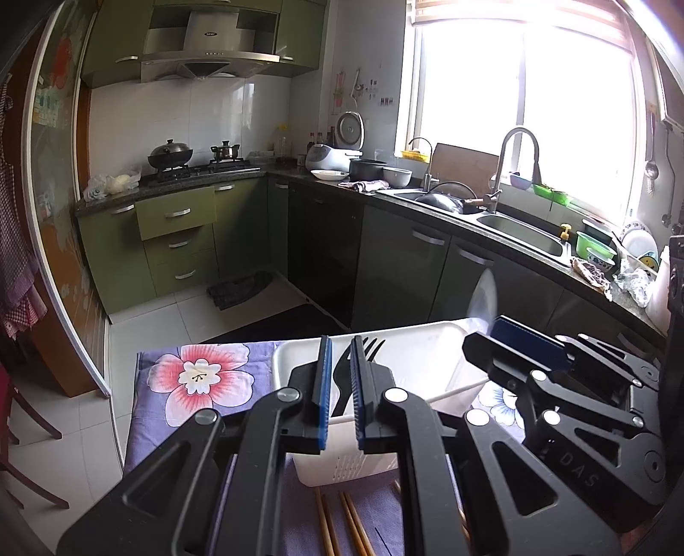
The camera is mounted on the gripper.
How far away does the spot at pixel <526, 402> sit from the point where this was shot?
3.2 in.
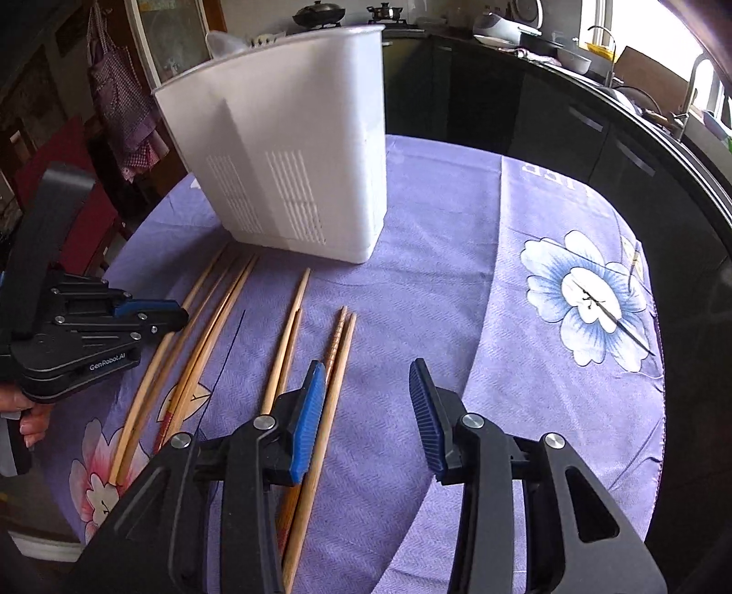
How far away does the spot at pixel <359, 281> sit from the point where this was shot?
7.9 in.
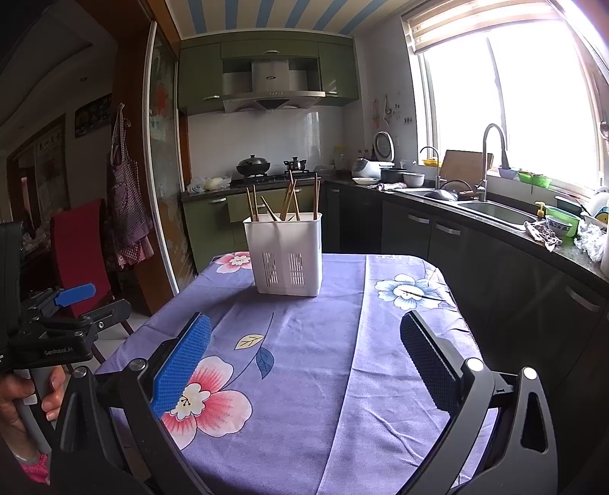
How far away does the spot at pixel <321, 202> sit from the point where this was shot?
81.7 in.
